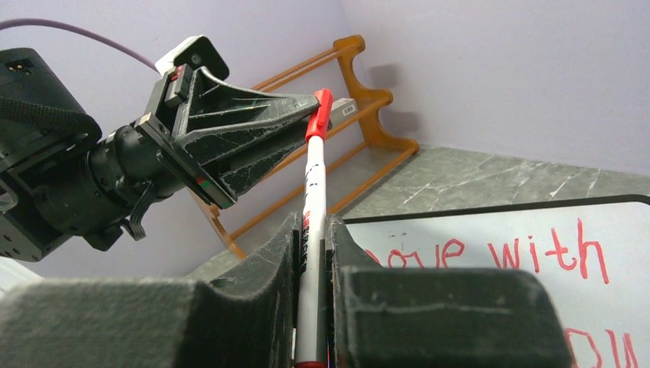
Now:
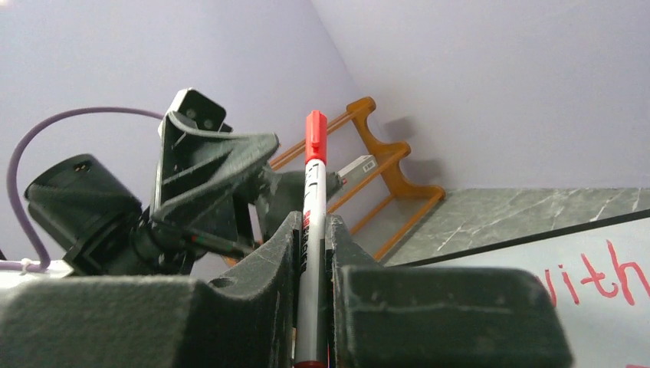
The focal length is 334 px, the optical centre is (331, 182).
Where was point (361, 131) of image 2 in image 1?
[345, 72]
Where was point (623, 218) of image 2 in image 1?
[594, 201]
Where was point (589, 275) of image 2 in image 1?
[554, 248]
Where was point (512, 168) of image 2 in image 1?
[488, 133]
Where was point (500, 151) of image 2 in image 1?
[480, 114]
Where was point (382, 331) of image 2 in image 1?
on the gripper
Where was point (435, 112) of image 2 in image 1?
[425, 63]
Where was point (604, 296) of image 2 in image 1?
[562, 268]
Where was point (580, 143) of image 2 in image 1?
[558, 119]
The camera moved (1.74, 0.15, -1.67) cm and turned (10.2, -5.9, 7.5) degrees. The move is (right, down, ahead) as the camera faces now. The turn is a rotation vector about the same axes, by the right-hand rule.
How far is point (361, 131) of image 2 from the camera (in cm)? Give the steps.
Match in image 1: (345, 72)
Lens distortion: small
Corrected for the turn = (345, 72) rotated by (-10.2, 5.9, -7.5) degrees = (368, 131)
Shift in x = 368 − 361 = 7 px, too small to triangulate
Depth by eye ≈ 88.0 cm
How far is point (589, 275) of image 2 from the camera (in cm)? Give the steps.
Match in image 1: (554, 248)
Lens distortion: small
Corrected for the turn = (554, 248) rotated by (-10.2, 5.9, -7.5) degrees = (632, 284)
Shift in x = 632 − 589 = 43 px
Pixels from centre = 632 − 331 = 301 px
Depth = (focal length × move right − pixels from centre × move ahead) / shift = (334 × 1.74 − 301 × (-1.67)) / 43 = (581.16 − (-502.67)) / 43 = 1083.83 / 43 = 25.2 cm
